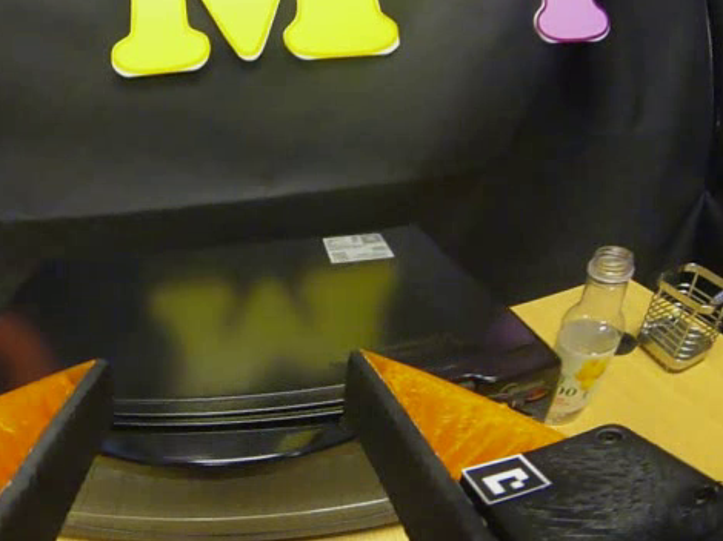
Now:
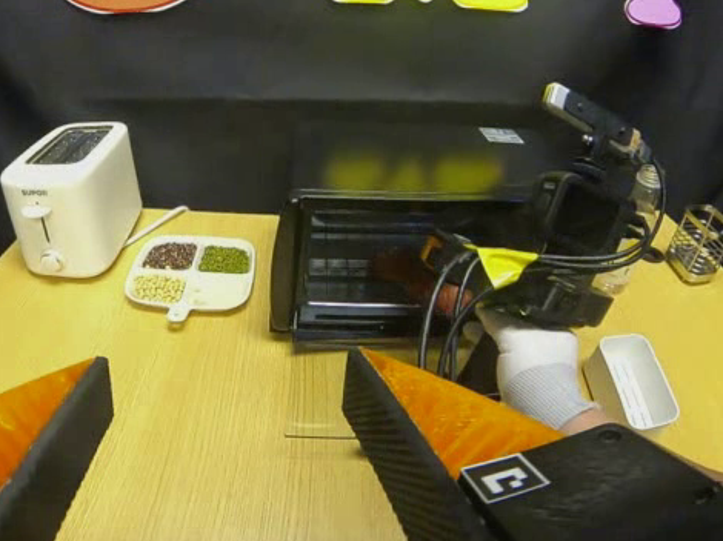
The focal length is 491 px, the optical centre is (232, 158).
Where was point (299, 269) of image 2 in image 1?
hidden
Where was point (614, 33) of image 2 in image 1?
[524, 60]
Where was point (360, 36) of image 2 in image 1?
[169, 117]
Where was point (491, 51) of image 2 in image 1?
[354, 113]
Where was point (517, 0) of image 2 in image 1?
[383, 38]
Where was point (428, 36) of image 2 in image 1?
[263, 105]
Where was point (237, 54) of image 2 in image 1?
[5, 160]
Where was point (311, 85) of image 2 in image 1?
[105, 193]
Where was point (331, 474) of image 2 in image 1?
out of view
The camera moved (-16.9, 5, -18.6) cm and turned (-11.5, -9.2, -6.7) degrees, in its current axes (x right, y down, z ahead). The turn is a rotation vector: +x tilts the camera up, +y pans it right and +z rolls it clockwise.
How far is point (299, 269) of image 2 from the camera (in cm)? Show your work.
In image 1: hidden, so can't triangulate
Depth ≈ 44.0 cm
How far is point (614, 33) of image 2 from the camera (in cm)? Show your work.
In image 1: (524, 60)
Lens distortion: too large to triangulate
Depth ≈ 62.6 cm
